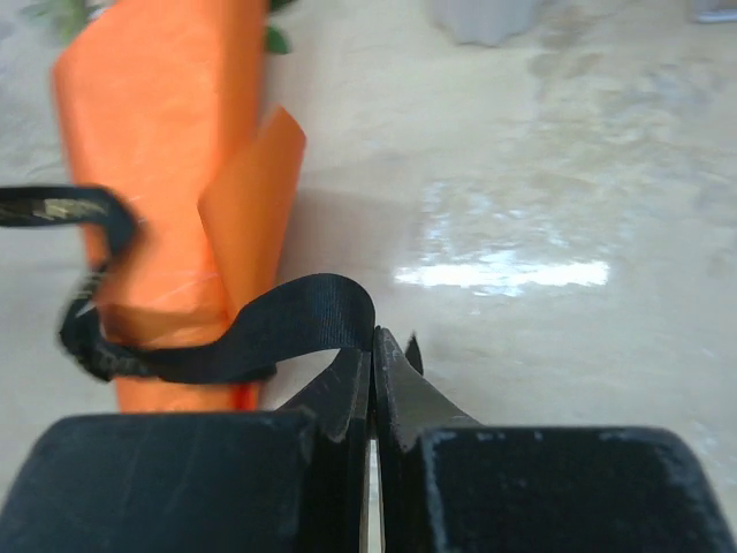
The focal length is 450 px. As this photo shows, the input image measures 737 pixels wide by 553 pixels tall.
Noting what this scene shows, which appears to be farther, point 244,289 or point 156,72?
point 156,72

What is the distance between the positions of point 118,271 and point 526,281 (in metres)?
0.257

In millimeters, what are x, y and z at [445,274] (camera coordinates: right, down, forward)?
(46, -6, 308)

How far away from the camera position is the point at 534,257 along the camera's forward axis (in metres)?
0.300

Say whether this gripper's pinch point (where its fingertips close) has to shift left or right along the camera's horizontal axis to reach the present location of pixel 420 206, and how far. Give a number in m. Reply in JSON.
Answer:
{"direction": "right", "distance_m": 0.031}

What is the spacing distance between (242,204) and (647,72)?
28.1 centimetres

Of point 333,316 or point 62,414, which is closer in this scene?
point 333,316

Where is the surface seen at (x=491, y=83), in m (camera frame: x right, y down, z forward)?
(0.080, -0.141, 0.317)

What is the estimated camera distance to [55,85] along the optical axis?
0.892ft

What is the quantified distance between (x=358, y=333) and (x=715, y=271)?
260 millimetres

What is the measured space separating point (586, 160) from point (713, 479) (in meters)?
0.212

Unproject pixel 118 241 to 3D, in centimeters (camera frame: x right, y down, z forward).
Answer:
(-15.2, -2.5, 26.4)

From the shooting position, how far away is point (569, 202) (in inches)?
11.82

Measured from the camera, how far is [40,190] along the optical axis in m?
0.255

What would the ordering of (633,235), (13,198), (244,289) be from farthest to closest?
(633,235), (13,198), (244,289)

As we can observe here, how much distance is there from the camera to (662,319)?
283mm

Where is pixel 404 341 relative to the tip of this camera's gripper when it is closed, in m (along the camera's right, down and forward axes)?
(0.020, 0.021, 0.159)

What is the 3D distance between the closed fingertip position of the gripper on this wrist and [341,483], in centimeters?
9.8

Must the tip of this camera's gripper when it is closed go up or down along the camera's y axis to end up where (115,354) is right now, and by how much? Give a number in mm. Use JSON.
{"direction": "down", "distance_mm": 24}

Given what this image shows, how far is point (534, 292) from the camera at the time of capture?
11.71 inches

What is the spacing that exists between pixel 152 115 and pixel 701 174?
346 millimetres

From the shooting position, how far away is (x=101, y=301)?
0.274 metres

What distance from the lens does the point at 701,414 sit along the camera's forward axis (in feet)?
0.899

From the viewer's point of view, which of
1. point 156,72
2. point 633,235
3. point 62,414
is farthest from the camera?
point 62,414

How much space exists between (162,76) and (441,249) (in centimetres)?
20.4

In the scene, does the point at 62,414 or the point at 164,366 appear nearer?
the point at 164,366

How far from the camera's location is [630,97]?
301 mm
